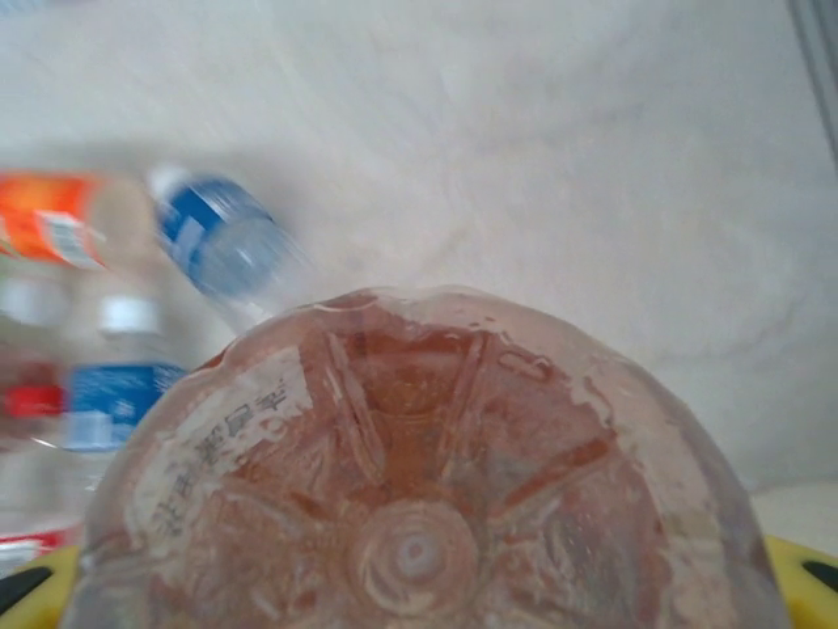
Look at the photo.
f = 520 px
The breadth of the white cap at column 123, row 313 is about 0.9 inches.
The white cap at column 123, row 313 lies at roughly 12.0 inches from the camera.
